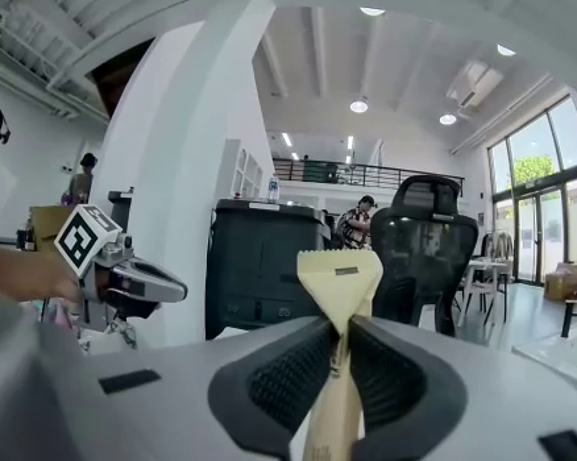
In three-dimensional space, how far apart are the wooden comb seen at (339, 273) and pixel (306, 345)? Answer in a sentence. Going straight from the wooden comb seen at (339, 273) to pixel (306, 345) covers 4.1 centimetres.
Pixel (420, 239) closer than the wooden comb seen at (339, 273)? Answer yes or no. no
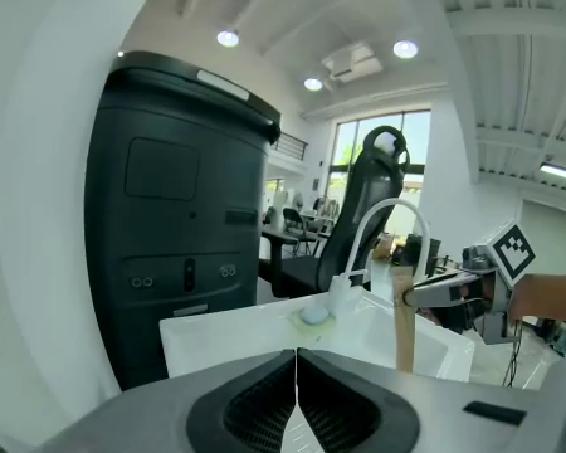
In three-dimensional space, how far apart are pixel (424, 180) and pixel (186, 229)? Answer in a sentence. Going straight from pixel (424, 180) to pixel (186, 229) covers 495.3 centimetres.
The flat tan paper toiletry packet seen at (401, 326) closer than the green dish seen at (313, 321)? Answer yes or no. yes
